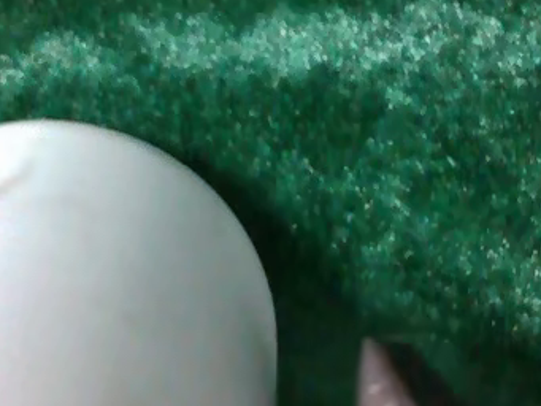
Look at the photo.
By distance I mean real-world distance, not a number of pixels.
Question: From the spot at <189, 173>, how far is the spot at <92, 54>?
Answer: 27 mm

Question: Tell me how far into the scene the spot at <189, 173> sits, measured from the camera.
Answer: 141 mm

Question: Any idea how far the spot at <479, 38> is from the spot at <530, 135>?
Answer: 17 mm

